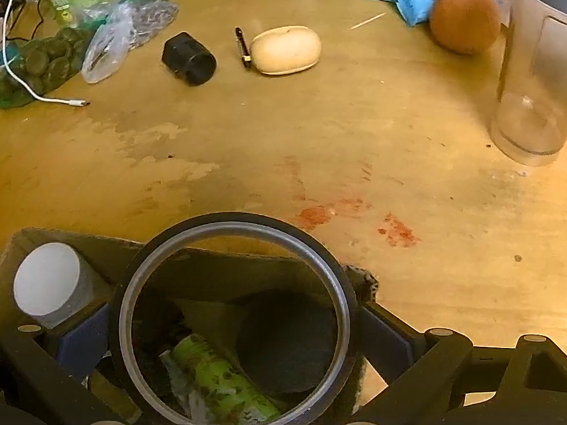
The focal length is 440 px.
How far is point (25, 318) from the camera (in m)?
0.273
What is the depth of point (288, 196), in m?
0.339
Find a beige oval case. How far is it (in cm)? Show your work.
Position in the image: (284, 50)
Endpoints: (251, 57), (321, 43)
Size in pixels = √((321 - 251)² + (57 - 43)²) = 71 px
Physical size ≈ 6.9 cm
Depth = focal length × physical size / size in pixels = 440 × 6.9 / 71 = 42.8 cm
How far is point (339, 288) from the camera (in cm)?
14.3
